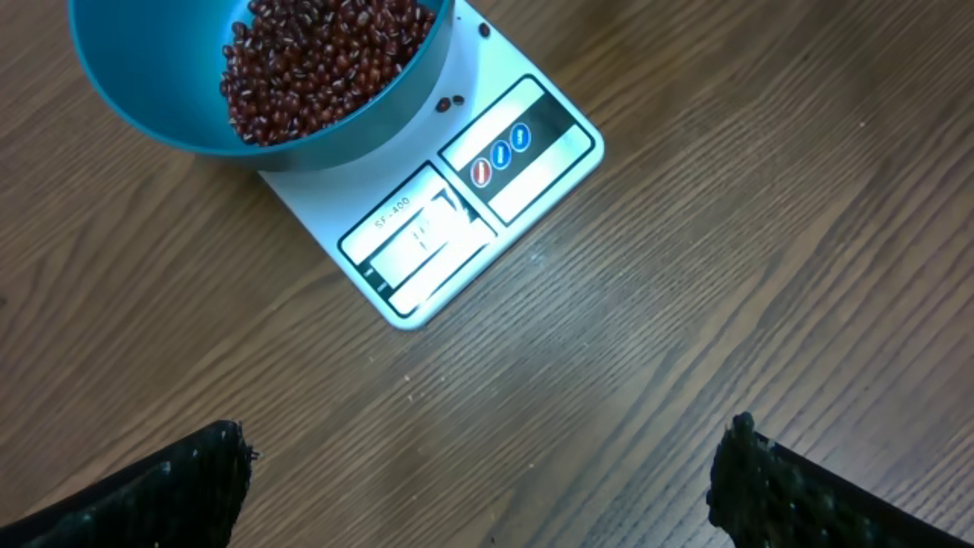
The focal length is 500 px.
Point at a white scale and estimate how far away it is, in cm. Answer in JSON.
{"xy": [417, 212], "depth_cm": 26.4}
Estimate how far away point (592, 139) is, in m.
0.267
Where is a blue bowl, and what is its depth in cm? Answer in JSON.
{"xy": [146, 43], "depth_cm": 23.0}
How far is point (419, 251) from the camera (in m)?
0.262
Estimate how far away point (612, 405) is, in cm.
25.7
